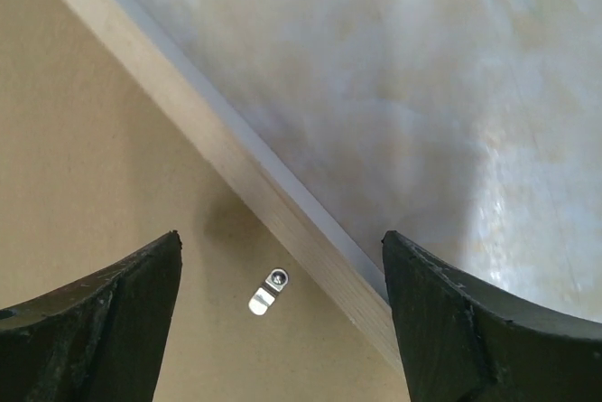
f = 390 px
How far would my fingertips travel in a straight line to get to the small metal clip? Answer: 2.7 centimetres
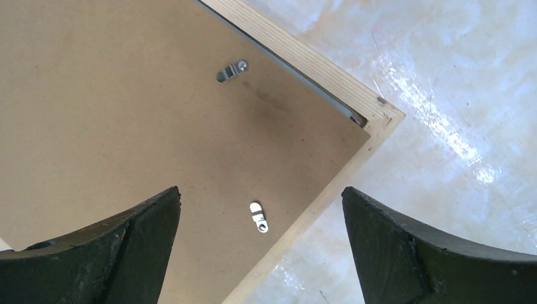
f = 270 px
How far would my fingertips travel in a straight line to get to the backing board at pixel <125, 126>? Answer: 15.4 centimetres
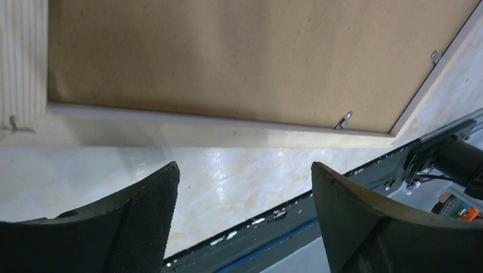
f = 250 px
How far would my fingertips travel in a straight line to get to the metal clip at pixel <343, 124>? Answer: 13.6 centimetres
